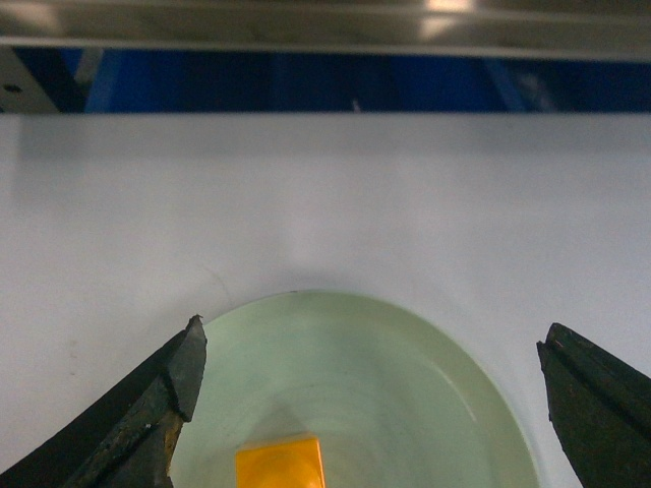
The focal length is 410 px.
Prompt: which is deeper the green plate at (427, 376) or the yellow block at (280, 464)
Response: green plate

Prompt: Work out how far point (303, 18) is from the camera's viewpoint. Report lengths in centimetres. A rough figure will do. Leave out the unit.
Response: 16

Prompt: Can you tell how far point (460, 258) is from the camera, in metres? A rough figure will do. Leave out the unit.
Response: 0.23

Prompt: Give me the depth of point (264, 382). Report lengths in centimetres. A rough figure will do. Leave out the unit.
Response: 19

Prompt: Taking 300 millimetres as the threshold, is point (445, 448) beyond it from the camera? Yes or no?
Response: No.

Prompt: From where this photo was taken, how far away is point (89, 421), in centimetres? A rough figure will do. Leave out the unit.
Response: 7

